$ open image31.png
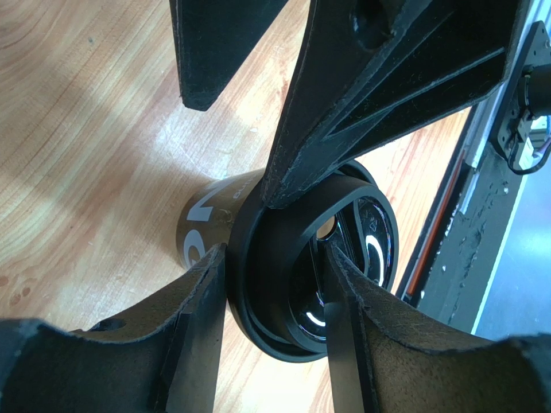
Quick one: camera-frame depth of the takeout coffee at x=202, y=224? 0.174m
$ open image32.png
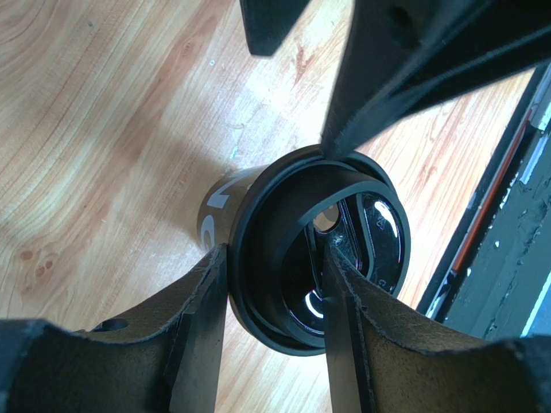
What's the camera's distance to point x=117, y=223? 0.209m
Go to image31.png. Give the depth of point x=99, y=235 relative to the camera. 0.195m
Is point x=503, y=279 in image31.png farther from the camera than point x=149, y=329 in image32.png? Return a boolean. true
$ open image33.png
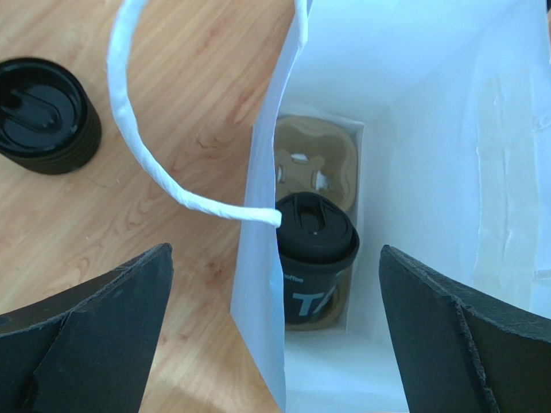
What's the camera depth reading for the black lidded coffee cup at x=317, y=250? 0.293m
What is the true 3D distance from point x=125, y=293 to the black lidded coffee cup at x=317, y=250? 0.205m
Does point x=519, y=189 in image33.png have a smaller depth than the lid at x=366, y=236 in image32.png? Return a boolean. false
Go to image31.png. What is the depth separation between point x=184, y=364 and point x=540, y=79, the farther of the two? 0.371m
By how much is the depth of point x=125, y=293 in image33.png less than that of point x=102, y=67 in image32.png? 0.093m
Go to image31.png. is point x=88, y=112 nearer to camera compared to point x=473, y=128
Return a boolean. true
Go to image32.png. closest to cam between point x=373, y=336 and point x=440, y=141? point x=373, y=336
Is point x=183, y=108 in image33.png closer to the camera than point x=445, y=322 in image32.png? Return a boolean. false
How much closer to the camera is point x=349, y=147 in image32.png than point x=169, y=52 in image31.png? 0.083m
